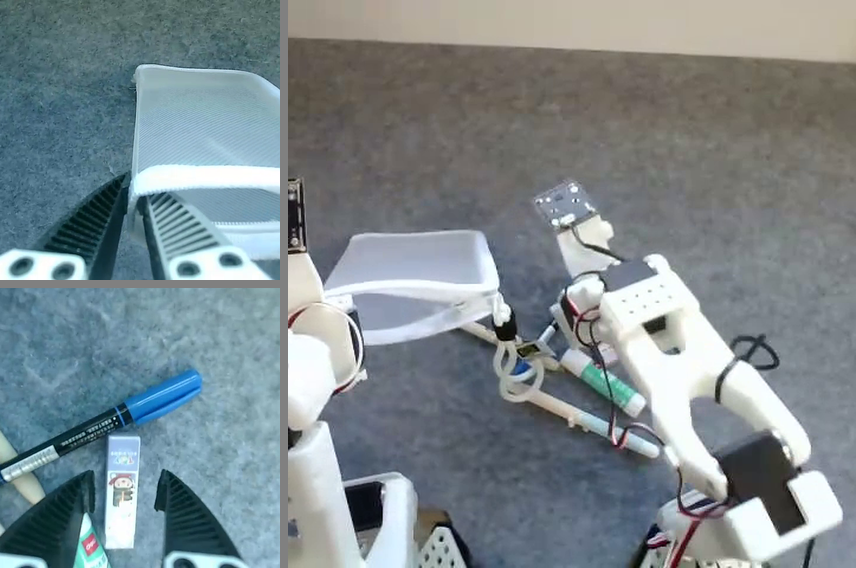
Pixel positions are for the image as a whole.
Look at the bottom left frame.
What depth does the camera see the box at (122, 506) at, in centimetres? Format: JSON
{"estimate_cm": 13.7}
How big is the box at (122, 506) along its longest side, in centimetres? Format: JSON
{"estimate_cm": 6.1}
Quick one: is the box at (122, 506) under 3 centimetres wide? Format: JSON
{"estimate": true}
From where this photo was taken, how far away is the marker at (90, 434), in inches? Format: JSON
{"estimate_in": 5.2}
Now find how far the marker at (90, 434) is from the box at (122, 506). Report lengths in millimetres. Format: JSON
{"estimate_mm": 41}
